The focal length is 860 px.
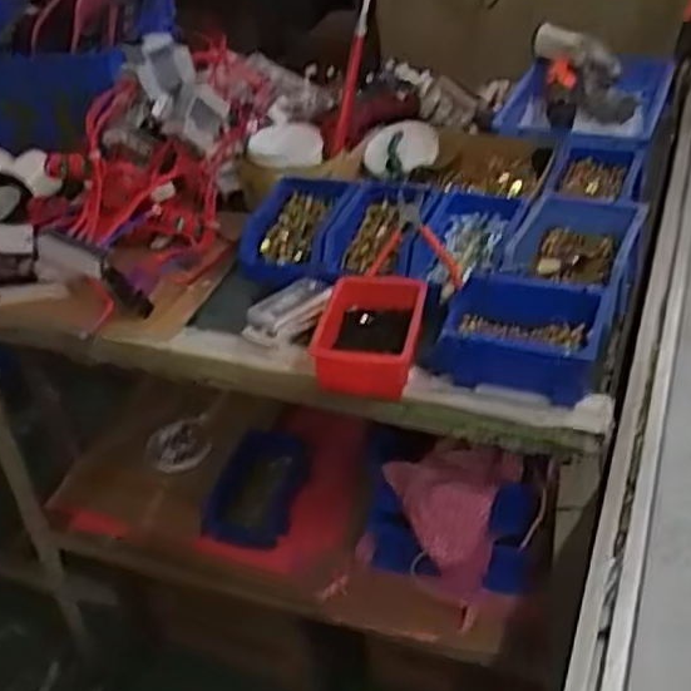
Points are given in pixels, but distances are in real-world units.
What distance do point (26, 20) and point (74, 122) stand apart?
21.0cm

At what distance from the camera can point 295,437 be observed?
4.050 feet

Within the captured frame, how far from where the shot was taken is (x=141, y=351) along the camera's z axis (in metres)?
0.92

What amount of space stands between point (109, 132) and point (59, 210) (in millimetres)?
134

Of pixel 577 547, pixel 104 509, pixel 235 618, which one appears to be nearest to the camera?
pixel 577 547

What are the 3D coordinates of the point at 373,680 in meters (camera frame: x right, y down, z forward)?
(0.043, 0.515, 1.336)

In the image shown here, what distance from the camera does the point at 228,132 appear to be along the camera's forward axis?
118.3 centimetres

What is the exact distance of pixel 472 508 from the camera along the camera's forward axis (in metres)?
0.95

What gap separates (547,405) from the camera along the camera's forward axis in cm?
81.1

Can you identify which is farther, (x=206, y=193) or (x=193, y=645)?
(x=193, y=645)

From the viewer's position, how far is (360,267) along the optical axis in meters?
0.98

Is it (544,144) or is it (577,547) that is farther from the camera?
(544,144)

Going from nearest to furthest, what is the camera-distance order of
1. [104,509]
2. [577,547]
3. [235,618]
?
1. [577,547]
2. [104,509]
3. [235,618]

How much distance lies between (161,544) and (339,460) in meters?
0.27

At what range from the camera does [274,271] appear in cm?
100.7

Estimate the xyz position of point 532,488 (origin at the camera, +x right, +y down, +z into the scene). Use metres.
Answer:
(0.212, 0.162, 0.976)

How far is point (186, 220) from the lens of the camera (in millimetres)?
1067

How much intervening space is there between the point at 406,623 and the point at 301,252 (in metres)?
0.47

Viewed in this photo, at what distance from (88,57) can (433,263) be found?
77.2cm

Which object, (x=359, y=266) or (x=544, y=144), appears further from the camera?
(x=544, y=144)

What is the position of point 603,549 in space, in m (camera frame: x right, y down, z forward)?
(0.220, 0.174, 0.731)

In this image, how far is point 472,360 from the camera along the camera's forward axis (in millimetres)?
835

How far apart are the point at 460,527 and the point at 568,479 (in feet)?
0.58
